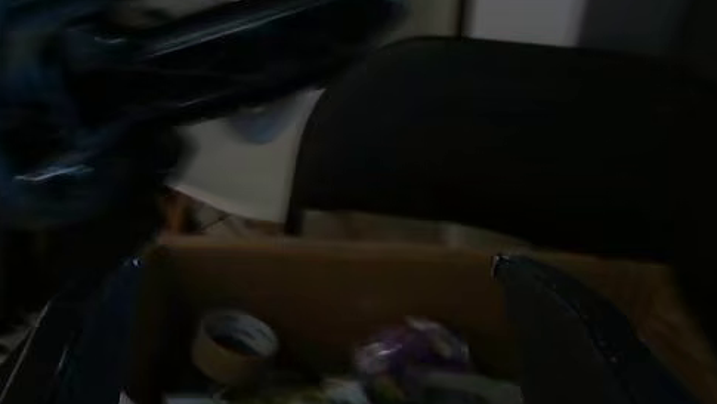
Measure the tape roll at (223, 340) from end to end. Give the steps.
Real size ≈ 6.2 cm
Edge pixels: (200, 325), (264, 368)
Size in the image = √((264 − 200)² + (368 − 325)²) = 77 px
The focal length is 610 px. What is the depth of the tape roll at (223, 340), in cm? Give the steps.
Depth = focal length × real size / size in the image = 610 × 6.2 / 77 = 49.1 cm
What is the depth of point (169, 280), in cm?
50.7
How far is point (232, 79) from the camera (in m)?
0.136
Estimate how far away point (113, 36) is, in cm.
13.2
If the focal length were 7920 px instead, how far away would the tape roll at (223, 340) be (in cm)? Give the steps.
Depth = focal length × real size / size in the image = 7920 × 6.2 / 77 = 637.7 cm
